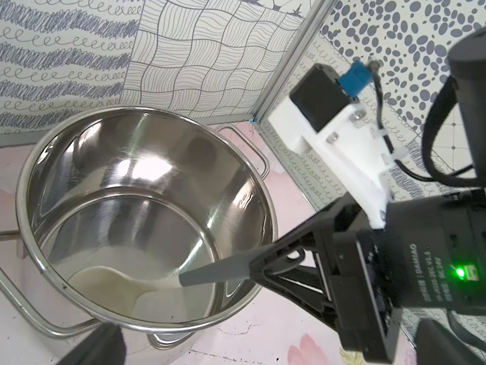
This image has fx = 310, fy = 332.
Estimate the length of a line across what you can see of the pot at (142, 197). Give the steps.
True size ~ 23.9 cm
Edges: (52, 129), (218, 323)
Size in the image = sqrt((218 - 52)**2 + (323 - 129)**2) = 255 px
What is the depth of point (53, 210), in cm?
39.6
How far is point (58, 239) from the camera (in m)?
0.397
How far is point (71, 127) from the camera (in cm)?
32.5
